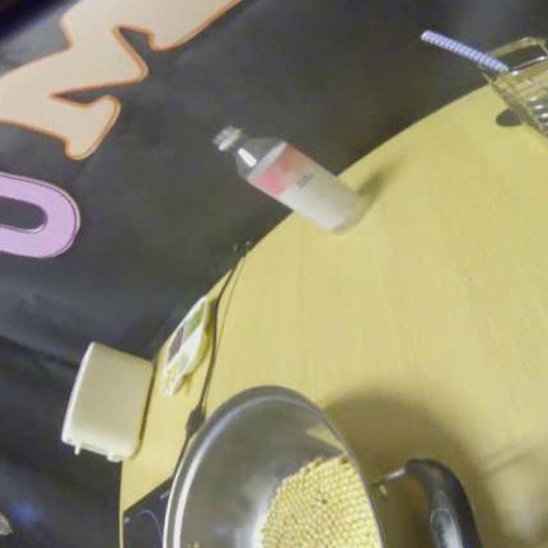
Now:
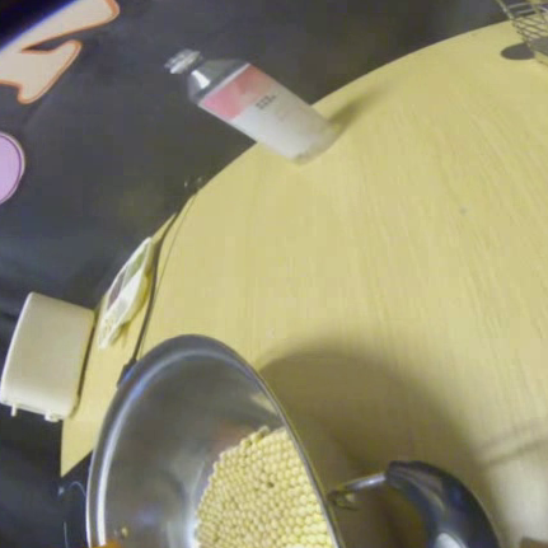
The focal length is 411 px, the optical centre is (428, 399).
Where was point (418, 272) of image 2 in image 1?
[441, 332]
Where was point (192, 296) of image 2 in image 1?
[251, 354]
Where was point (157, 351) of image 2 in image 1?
[237, 398]
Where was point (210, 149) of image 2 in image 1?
[252, 213]
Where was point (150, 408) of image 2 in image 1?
[229, 444]
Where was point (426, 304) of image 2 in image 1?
[448, 357]
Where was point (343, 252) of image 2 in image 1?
[382, 316]
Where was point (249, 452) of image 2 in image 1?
[308, 477]
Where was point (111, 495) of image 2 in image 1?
[188, 515]
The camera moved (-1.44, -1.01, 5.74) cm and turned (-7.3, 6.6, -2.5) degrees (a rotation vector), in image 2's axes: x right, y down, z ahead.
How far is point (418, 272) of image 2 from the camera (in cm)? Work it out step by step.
Match in image 1: (441, 332)
Lens distortion: too large to triangulate
Depth ≈ 21.5 cm
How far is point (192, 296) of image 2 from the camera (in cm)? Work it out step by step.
Match in image 1: (251, 354)
Lens distortion: too large to triangulate
Depth ≈ 35.8 cm
